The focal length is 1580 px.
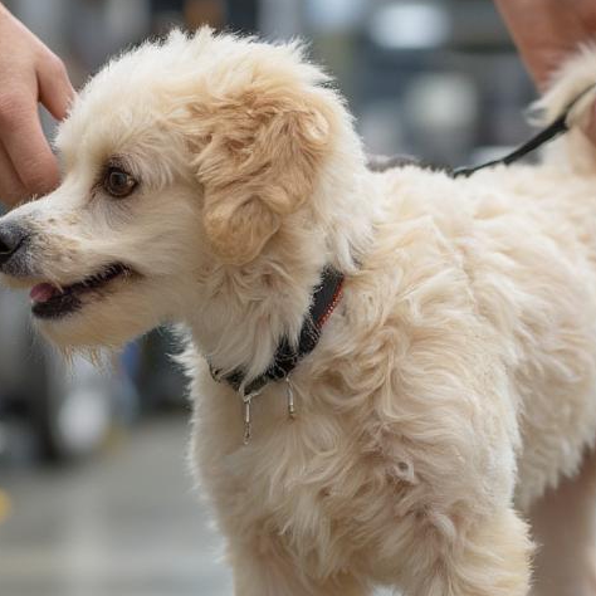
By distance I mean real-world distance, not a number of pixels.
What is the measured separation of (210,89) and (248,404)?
0.32m

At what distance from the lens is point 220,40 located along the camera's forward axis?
1.66 metres

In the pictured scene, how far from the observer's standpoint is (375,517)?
1548mm

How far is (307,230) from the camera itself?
155 cm

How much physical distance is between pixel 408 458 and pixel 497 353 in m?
0.17

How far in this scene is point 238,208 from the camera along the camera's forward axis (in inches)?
59.9

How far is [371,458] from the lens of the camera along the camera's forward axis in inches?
60.7

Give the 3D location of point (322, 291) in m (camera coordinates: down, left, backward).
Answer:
(-0.01, -0.02, -1.57)

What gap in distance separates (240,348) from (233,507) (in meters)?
0.18

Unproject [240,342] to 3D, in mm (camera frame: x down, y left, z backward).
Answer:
(44, 56, -1558)

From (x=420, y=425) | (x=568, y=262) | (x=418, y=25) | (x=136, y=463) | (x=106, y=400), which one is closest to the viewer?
(x=420, y=425)

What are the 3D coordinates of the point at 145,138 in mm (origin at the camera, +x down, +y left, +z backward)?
(-159, 153, -1588)

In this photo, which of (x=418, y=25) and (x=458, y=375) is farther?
(x=418, y=25)

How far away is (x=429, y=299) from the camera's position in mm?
1583

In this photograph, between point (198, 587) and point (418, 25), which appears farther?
point (418, 25)

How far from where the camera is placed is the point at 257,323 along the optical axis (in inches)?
61.0

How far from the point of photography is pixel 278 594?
5.42ft

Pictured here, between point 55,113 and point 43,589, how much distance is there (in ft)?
7.20

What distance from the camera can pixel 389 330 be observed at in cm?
155

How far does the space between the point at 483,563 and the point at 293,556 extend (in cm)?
21

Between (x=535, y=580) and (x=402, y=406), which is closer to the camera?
(x=402, y=406)

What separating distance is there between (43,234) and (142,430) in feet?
29.9

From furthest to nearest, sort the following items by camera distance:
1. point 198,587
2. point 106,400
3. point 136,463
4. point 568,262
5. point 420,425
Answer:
1. point 106,400
2. point 136,463
3. point 198,587
4. point 568,262
5. point 420,425
